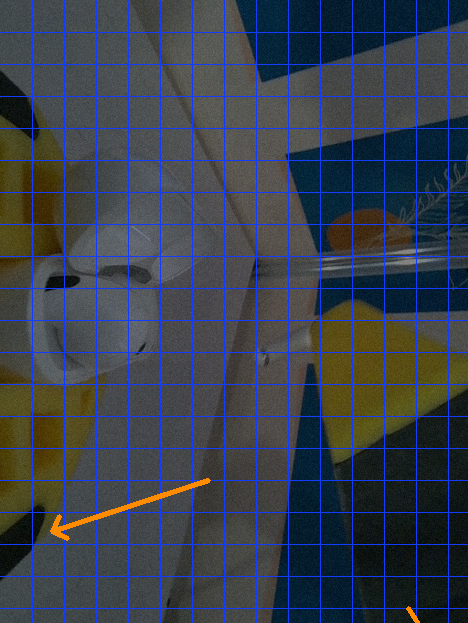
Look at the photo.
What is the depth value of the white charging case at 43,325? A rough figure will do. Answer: 6cm
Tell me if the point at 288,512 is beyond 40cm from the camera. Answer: yes
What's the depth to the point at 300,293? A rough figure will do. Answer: 88cm
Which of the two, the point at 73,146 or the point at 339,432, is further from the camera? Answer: the point at 73,146
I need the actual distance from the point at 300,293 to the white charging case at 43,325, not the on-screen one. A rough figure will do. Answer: 84cm
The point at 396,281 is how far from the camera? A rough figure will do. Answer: 80cm
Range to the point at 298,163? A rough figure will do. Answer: 70cm
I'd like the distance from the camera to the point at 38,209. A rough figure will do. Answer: 7cm
